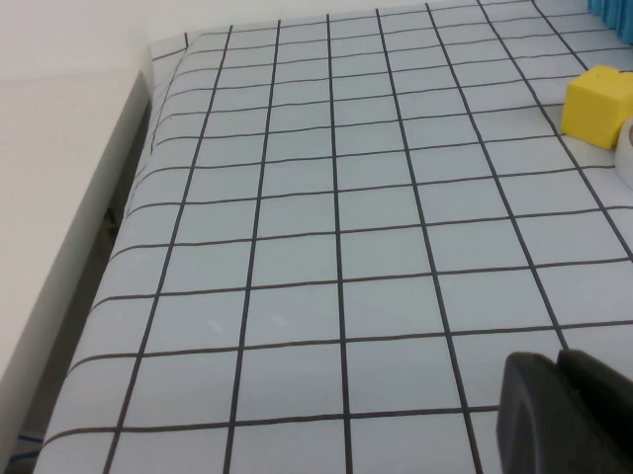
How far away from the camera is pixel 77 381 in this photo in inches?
11.49

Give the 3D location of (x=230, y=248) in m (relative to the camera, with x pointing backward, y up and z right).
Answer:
(-0.357, -0.003, -0.053)

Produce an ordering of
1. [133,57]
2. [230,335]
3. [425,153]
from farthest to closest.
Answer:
[133,57]
[425,153]
[230,335]

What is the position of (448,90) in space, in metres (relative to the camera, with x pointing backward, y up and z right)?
(-0.479, 0.121, 0.102)

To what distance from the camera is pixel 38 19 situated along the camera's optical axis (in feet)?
2.131

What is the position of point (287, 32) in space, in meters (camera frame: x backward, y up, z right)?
(-0.617, 0.216, -0.033)

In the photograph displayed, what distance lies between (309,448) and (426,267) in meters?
0.121

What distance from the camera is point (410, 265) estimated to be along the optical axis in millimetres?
327

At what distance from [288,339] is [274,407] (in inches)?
1.55

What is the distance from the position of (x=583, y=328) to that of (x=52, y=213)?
1.254 ft

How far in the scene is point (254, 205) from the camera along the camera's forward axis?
1.274 feet

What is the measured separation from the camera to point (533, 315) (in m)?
0.289

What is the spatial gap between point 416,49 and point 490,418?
38.7cm

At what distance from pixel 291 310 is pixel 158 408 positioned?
80 millimetres

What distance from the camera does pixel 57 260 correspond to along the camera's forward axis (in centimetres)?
42.9

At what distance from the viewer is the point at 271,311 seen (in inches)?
12.28

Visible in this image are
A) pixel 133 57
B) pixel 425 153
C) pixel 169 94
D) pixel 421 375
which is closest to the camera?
pixel 421 375

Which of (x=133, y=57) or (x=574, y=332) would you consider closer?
(x=574, y=332)

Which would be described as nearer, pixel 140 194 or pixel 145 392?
pixel 145 392

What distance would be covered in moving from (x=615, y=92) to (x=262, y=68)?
1.001 ft

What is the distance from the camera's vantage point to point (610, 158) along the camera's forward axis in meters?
0.375

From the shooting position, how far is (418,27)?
1.927ft

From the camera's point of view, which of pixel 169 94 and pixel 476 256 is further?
pixel 169 94
